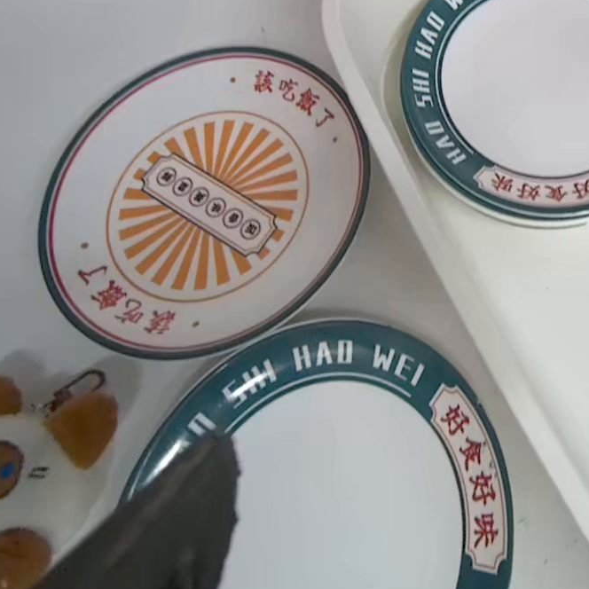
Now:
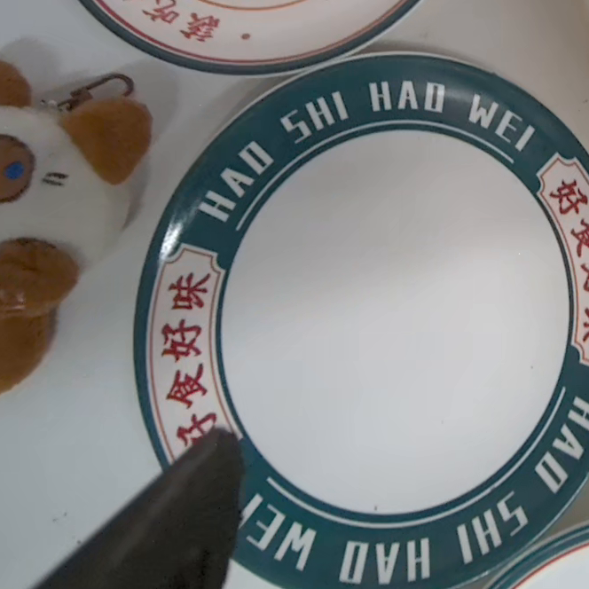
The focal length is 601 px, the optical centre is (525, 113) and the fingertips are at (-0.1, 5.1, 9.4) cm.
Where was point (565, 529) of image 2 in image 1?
out of view
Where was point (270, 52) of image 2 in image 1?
[215, 335]
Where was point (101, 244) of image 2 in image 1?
[72, 524]
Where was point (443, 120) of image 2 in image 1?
[352, 369]
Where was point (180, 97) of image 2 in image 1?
[141, 383]
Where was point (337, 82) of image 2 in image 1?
[267, 351]
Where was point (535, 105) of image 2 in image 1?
[423, 346]
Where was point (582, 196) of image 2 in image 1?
[465, 417]
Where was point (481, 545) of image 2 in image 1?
out of view
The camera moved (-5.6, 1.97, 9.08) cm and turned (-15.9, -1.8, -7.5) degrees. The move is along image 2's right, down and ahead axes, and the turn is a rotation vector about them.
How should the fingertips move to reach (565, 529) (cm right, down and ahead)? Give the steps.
In image 1: out of view, so can't triangulate
Depth ≈ 22.3 cm
Right of the camera ≈ 1.5 cm
Down from the camera ≈ 14.5 cm
From the fingertips = (right, down, depth) - fingertips = (1.5, 14.5, 22.3) - (-0.1, 5.1, 9.4) = (1.6, 9.4, 12.9) cm
If I closed now, would that point be between the fingertips? no
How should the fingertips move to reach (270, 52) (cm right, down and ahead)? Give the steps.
In image 1: (215, 335)
Lens distortion: small, but non-square pixels can throw off triangulation
Depth ≈ 24.2 cm
Right of the camera ≈ -10.3 cm
Down from the camera ≈ -2.3 cm
From the fingertips = (right, down, depth) - fingertips = (-10.3, -2.3, 24.2) - (-0.1, 5.1, 9.4) = (-10.2, -7.4, 14.8) cm
If I closed now, would that point be between the fingertips? no
